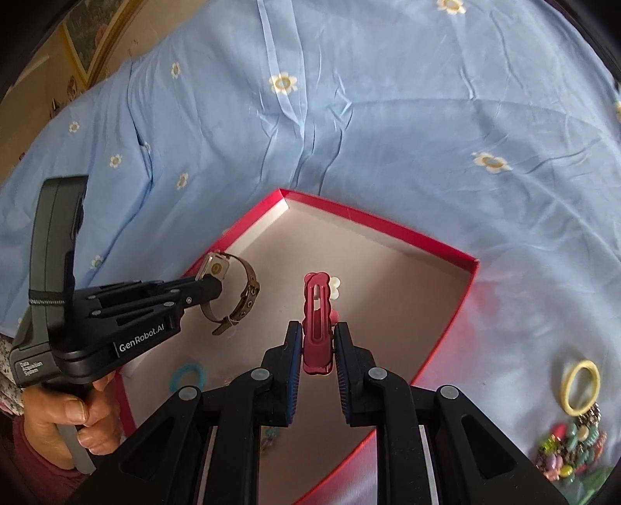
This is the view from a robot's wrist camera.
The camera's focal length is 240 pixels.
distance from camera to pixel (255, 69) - 29.8 cm
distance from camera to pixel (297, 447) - 11.5 cm
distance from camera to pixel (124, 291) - 14.1 cm
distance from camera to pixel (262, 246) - 23.9 cm
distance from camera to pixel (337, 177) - 25.2 cm
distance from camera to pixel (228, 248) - 23.5 cm
